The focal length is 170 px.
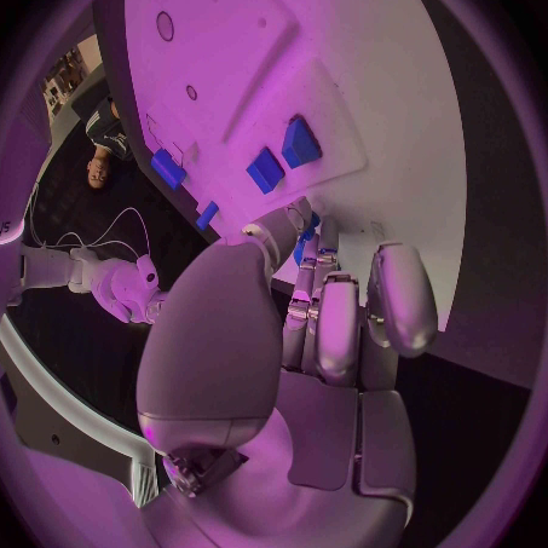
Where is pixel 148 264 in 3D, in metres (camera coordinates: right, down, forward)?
(-0.260, -0.017, 0.281)

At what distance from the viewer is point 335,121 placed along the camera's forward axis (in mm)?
65

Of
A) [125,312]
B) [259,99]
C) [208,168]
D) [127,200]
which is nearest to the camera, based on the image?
[259,99]

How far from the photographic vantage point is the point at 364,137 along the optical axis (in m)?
0.07

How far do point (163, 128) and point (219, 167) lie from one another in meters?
0.08

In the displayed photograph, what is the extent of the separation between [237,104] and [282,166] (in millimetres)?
47

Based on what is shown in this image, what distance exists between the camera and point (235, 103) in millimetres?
87

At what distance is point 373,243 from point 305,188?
0.212 feet

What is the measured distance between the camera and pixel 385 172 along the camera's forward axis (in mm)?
74

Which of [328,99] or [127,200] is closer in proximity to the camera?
[328,99]

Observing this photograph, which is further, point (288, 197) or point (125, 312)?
point (125, 312)

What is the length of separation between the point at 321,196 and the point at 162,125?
7.26 inches

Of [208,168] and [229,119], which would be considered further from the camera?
[208,168]

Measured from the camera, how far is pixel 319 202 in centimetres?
12.3

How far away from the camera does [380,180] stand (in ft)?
0.26

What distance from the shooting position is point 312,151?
0.08 metres

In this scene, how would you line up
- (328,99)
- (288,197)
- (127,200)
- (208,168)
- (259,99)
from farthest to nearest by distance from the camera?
(127,200)
(208,168)
(288,197)
(259,99)
(328,99)

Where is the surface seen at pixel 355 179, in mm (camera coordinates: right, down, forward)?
(51, -47, 90)

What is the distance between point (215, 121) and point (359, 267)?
6.61 inches

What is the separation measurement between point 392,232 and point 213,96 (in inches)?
5.96

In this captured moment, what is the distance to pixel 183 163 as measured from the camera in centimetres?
17.5

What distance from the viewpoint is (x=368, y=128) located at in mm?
63

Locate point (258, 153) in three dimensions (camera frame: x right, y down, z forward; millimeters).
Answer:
(-11, -73, 111)
